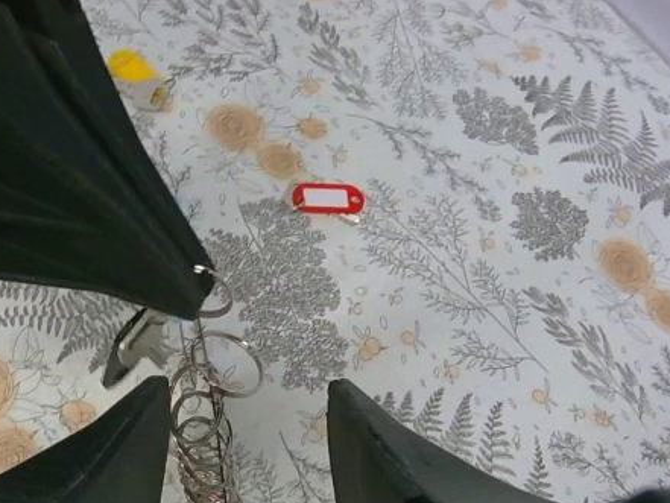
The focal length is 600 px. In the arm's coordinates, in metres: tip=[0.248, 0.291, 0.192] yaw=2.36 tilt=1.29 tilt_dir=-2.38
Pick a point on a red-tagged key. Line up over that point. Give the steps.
Red-tagged key: pixel (328, 199)
Where the gripper would land: (210, 492)
Error right in the picture ≈ 0.071 m
Error up in the picture ≈ 0.188 m
Picture right, in the arm's axes = (cos(yaw), sin(yaw)) = (cos(2.36), sin(2.36)) = (-0.710, 0.704)
Picture up, in the arm's axes = (-sin(yaw), cos(yaw)) = (-0.704, -0.710)
Move = error right × picture right + error up × picture up = 0.071 × (-0.710, 0.704) + 0.188 × (-0.704, -0.710) = (-0.183, -0.083) m
Goal = tip + move = (0.248, 0.291) + (-0.183, -0.083) = (0.065, 0.208) m
Distance to move = √((-0.183)² + (-0.083)²) = 0.201 m
Lined up before moving (within 0.02 m)? 0.201 ≥ 0.02, so no
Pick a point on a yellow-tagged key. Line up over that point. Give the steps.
Yellow-tagged key: pixel (126, 64)
Where the gripper would land: (210, 492)
Error right in the picture ≈ -0.069 m
Error up in the picture ≈ 0.287 m
Picture right, in the arm's axes = (cos(yaw), sin(yaw)) = (cos(2.36), sin(2.36)) = (-0.710, 0.704)
Picture up, in the arm's axes = (-sin(yaw), cos(yaw)) = (-0.704, -0.710)
Move = error right × picture right + error up × picture up = -0.069 × (-0.710, 0.704) + 0.287 × (-0.704, -0.710) = (-0.153, -0.252) m
Goal = tip + move = (0.248, 0.291) + (-0.153, -0.252) = (0.095, 0.039) m
Distance to move = √((-0.153)² + (-0.252)²) = 0.295 m
Lined up before moving (within 0.02 m)? 0.295 ≥ 0.02, so no
